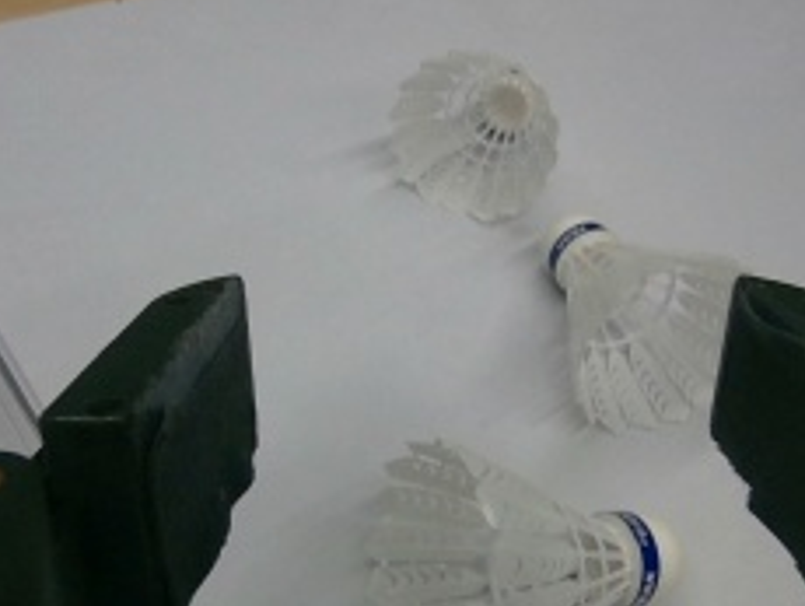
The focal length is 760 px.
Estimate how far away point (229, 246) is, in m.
0.270
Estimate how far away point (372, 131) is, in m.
0.326
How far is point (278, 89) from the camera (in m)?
0.335
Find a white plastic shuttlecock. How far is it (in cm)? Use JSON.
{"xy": [652, 324], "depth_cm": 26.0}
